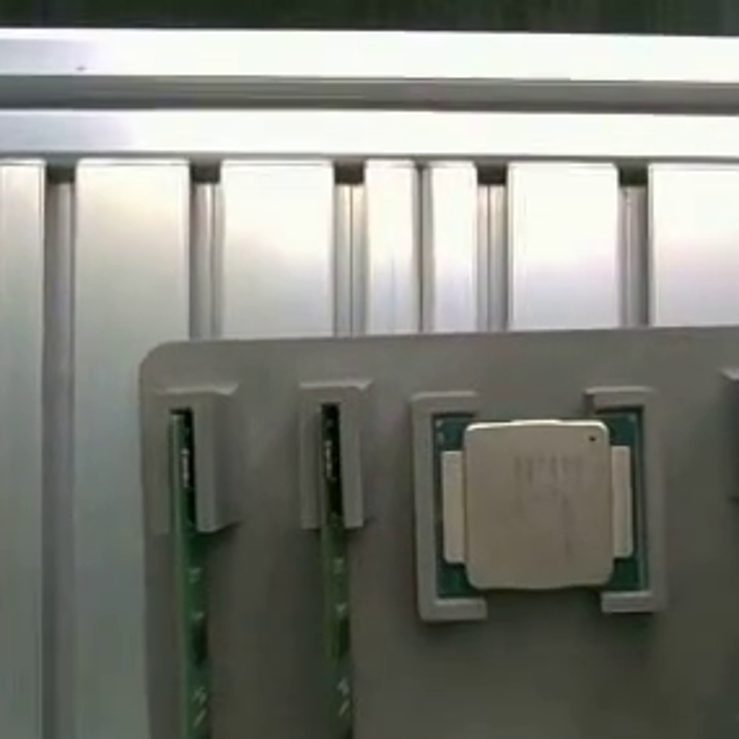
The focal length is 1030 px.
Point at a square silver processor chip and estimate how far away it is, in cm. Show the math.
Pixel: (535, 475)
Edges: (539, 421), (539, 589)
Span in the image = 589 - 421 = 168 px
Real span ≈ 4.3 cm
Depth = focal length · real span / span in the image = 1030 · 4.3 / 168 = 26.4 cm
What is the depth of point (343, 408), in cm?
25.1
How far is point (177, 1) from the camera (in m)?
1.118
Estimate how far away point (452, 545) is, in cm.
26.3
